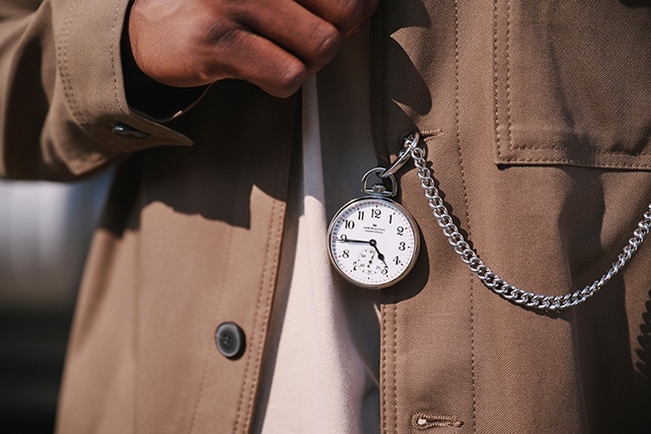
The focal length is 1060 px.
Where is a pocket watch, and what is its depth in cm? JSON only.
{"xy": [374, 237], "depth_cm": 53.6}
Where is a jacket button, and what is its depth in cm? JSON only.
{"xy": [128, 131], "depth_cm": 57.4}
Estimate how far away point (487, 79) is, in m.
0.52
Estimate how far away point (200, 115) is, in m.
0.61
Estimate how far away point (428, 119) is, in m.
0.53
